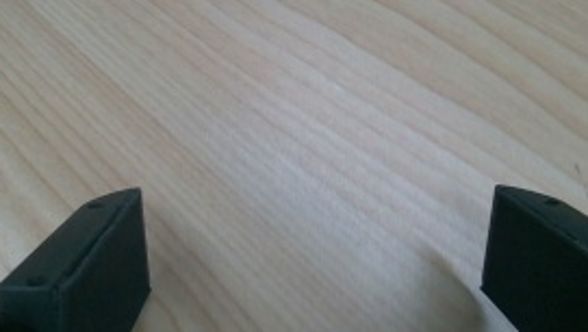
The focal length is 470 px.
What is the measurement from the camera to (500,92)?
0.444ft

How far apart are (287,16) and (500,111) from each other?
66 millimetres

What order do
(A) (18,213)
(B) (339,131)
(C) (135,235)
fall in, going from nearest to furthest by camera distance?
(C) (135,235)
(A) (18,213)
(B) (339,131)

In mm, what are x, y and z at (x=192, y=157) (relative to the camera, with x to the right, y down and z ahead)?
(-25, -2, 116)

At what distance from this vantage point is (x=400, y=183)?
0.118 meters

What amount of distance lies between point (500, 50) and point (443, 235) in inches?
2.53

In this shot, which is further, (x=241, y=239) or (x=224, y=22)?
(x=224, y=22)

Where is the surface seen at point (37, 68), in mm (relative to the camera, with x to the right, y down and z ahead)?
(-69, -26, 124)

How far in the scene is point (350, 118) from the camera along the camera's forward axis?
0.414 feet

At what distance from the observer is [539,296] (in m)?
0.076

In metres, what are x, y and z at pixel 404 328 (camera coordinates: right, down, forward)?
(0.023, 0.034, 0.100)

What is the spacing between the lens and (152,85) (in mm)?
125

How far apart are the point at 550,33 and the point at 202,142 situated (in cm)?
11.1

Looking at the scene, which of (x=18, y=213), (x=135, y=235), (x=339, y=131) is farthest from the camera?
(x=339, y=131)

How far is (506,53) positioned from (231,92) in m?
0.082

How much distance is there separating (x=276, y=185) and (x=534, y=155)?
69 millimetres

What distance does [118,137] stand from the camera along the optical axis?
116 millimetres

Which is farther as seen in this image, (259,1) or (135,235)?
(259,1)

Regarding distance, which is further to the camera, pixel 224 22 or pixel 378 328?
pixel 224 22

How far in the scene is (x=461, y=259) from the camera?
109 mm

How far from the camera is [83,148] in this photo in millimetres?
114

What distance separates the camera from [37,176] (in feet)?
0.357
